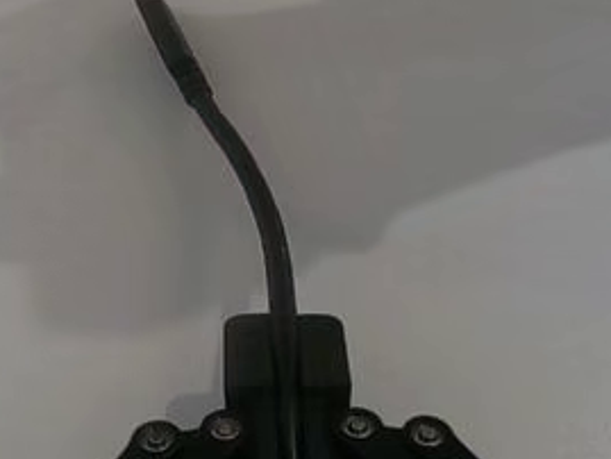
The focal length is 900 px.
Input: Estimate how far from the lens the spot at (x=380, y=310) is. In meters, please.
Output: 0.19 metres.
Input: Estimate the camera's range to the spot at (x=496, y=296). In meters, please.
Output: 0.20 metres.
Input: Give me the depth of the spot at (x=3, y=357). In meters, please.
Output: 0.19 metres.
